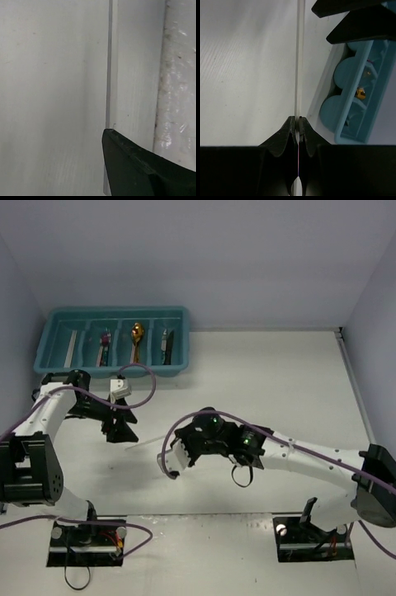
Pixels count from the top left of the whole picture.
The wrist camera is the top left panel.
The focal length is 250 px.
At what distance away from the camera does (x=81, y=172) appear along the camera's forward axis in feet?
0.963

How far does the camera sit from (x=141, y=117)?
1.153ft

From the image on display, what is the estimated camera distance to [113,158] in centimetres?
12.8

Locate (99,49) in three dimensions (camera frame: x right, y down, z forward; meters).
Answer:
(0.001, -0.066, 0.339)

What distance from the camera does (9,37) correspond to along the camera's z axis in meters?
0.280

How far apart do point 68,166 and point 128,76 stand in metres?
0.149

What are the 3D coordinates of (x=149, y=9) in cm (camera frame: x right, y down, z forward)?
(7.8, -13.6, 39.8)

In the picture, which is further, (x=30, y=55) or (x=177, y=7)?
(x=177, y=7)

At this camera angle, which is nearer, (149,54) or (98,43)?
(98,43)

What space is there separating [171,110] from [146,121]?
0.050 meters

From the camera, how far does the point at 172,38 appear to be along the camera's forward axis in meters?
0.408

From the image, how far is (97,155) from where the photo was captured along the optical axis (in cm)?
30.8

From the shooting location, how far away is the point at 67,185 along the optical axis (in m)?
0.282

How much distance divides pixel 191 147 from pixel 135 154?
309 millimetres

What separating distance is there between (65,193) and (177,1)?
0.347 metres

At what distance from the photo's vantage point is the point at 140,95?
14.07 inches

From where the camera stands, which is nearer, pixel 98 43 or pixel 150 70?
pixel 98 43
